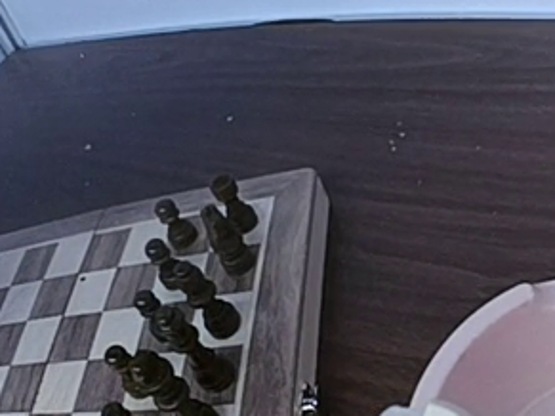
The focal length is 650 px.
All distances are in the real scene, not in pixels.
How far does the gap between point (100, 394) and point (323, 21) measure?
0.371 meters

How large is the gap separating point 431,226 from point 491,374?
119mm

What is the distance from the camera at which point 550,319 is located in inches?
8.70

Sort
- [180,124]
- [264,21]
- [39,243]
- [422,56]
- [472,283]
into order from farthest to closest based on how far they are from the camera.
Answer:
[264,21] → [180,124] → [422,56] → [39,243] → [472,283]

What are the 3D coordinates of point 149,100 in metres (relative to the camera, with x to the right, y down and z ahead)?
(-0.113, -0.093, 0.555)

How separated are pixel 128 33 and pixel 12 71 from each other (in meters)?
0.167

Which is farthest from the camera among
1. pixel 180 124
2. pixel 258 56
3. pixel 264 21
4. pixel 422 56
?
pixel 264 21

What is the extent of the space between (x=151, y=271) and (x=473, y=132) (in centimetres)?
20.2

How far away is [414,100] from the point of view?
414 millimetres

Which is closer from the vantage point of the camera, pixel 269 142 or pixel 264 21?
pixel 269 142

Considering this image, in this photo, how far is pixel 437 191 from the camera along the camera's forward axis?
34.6cm

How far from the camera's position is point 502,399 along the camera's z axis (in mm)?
225

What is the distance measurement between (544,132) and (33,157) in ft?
1.431

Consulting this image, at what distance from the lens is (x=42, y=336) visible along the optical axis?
34.4 centimetres

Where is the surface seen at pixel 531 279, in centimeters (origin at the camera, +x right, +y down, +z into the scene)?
(11.7, 3.3, 28.2)

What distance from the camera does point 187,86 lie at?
54.4 cm

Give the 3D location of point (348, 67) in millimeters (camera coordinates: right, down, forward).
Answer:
(51, -104, 474)

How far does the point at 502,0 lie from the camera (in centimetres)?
47.4

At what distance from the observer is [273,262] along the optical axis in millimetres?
319

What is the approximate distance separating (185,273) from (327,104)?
0.213m

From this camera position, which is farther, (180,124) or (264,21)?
(264,21)

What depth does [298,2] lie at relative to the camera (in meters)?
0.584

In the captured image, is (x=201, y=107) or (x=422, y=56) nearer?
(x=422, y=56)
